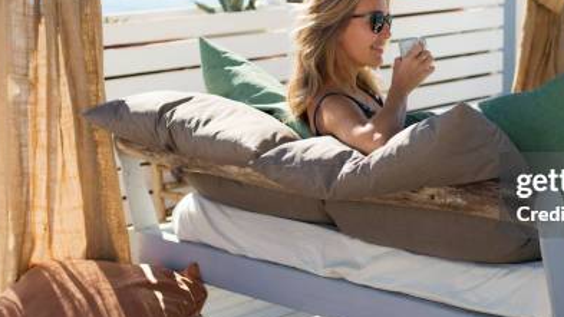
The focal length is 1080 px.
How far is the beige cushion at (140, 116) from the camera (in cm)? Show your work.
Edge pixels: (85, 115), (194, 95)
Actual size ≈ 32.6 cm
Size in pixels = √((194 - 85)² + (115 - 95)²) = 111 px
Depth = focal length · actual size / size in pixels = 1080 · 32.6 / 111 = 317.2 cm
